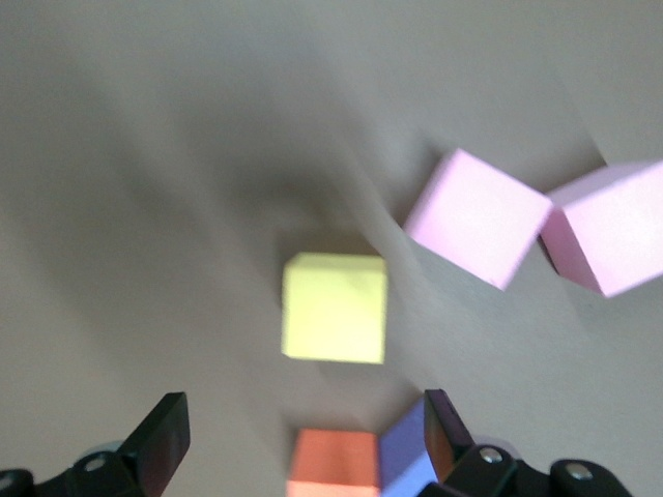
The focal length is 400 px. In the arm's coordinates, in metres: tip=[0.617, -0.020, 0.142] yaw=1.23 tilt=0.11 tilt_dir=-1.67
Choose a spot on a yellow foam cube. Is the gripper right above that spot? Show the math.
Yellow foam cube: at (335, 292)
Going straight down, the gripper lands at: (328, 329)
Gap right in the image ≈ 0.004 m
Gap up in the image ≈ 0.024 m
Image right, in the arm's axes = (cos(yaw), sin(yaw)) = (cos(1.23), sin(1.23)) = (0.334, 0.942)
Image up, in the arm's axes = (-sin(yaw), cos(yaw)) = (-0.942, 0.334)
Move = gap right × image right + gap up × image up = 0.004 × (0.334, 0.942) + 0.024 × (-0.942, 0.334) = (-0.021, 0.012) m
Target = tip + move = (0.617, -0.020) + (-0.021, 0.012) = (0.596, -0.008) m
Distance to move = √((-0.021)² + 0.012²) = 0.024 m
Lined up (within 0.02 m)? 0.024 ≥ 0.02, so no
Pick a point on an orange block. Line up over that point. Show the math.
Orange block: at (335, 463)
Going straight down, the gripper lands at: (328, 329)
Gap right in the image ≈ 0.002 m
Gap up in the image ≈ -0.104 m
Image right, in the arm's axes = (cos(yaw), sin(yaw)) = (cos(1.23), sin(1.23)) = (0.334, 0.942)
Image up, in the arm's axes = (-sin(yaw), cos(yaw)) = (-0.942, 0.334)
Move = gap right × image right + gap up × image up = 0.002 × (0.334, 0.942) + (-0.104) × (-0.942, 0.334) = (0.099, -0.033) m
Target = tip + move = (0.617, -0.020) + (0.099, -0.033) = (0.716, -0.053) m
Distance to move = √(0.099² + (-0.033)²) = 0.104 m
Lined up before moving (within 0.02 m)? 0.104 ≥ 0.02, so no
